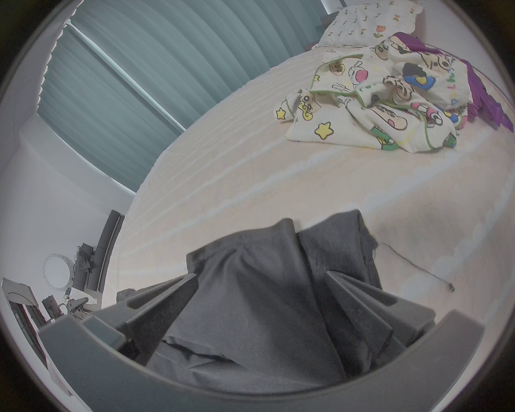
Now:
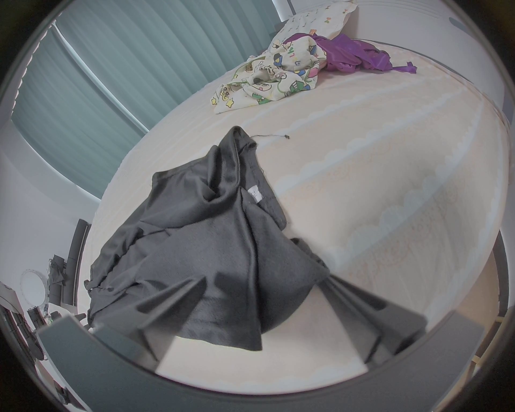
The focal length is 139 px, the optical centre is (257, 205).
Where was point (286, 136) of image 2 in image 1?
[449, 285]
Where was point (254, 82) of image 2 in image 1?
[372, 102]
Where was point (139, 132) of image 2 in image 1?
[174, 130]
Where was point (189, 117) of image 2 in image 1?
[236, 128]
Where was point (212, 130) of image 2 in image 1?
[293, 183]
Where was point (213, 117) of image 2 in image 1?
[283, 144]
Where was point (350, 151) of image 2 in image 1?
out of view
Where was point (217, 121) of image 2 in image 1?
[298, 162]
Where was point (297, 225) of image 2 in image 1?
out of view
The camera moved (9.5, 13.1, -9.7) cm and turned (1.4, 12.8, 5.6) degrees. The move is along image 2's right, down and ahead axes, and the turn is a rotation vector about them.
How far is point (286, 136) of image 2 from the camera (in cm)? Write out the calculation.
In image 1: (449, 285)
Lens distortion: too large to triangulate
Estimated depth ≈ 15.8 cm
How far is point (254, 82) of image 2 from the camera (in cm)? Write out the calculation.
In image 1: (372, 102)
Lens distortion: too large to triangulate
Estimated depth ≈ 22.9 cm
